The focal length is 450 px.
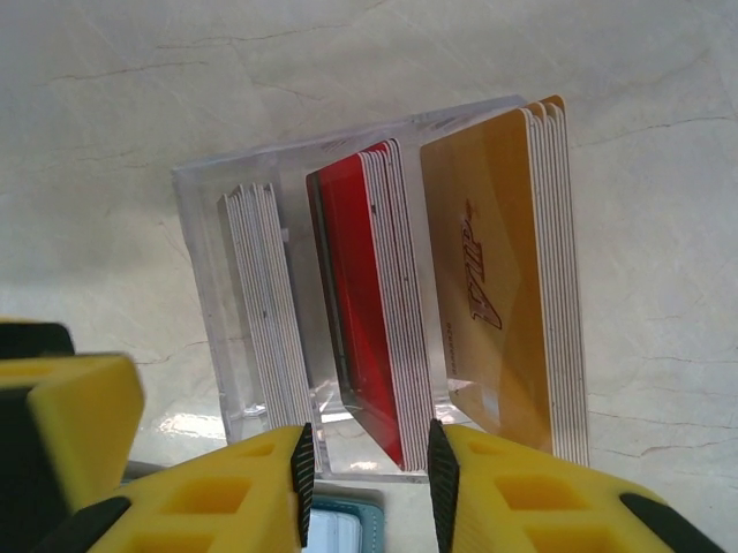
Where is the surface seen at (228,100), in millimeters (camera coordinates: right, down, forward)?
(-52, -69, 174)

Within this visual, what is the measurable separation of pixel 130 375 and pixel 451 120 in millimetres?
135

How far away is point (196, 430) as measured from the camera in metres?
0.20

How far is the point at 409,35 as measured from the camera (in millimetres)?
164

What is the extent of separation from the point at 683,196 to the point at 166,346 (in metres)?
0.21

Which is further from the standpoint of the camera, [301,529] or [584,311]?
[584,311]

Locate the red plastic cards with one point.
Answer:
[358, 300]

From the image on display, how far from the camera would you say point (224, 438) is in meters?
0.20

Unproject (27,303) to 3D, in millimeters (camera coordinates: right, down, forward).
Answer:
(-148, 11, 198)

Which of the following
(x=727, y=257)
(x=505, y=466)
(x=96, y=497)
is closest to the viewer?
(x=505, y=466)

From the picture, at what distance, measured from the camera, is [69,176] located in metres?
0.19

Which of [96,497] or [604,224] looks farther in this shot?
[604,224]

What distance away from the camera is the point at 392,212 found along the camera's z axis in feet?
0.36

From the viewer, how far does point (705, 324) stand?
17.2 centimetres

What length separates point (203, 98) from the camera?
17.5 cm

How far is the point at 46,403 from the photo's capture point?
8.1cm

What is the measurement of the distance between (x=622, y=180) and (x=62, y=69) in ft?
0.72
